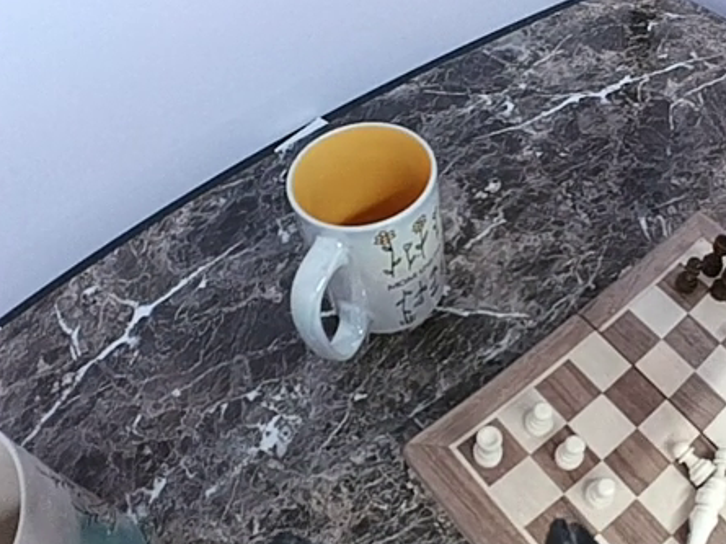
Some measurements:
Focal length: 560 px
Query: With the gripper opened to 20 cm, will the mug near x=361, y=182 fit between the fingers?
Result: Yes
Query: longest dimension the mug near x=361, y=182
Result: 13.4 cm
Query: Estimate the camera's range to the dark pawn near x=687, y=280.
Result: 35.0 cm
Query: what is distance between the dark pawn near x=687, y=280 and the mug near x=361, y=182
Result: 22.9 cm
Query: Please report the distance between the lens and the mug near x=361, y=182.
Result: 36.3 cm
